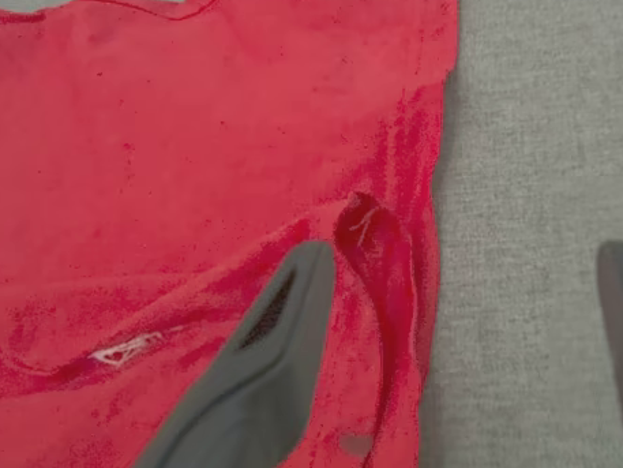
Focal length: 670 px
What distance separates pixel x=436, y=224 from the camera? 19.1 cm, roughly.
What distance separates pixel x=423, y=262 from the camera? 18.1 cm, roughly.
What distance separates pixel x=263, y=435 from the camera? 8.1 cm, roughly.
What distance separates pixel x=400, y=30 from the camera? 24.3 cm, roughly.
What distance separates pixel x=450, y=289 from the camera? 17.7 cm, roughly.
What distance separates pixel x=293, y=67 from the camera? 24.9 cm, roughly.
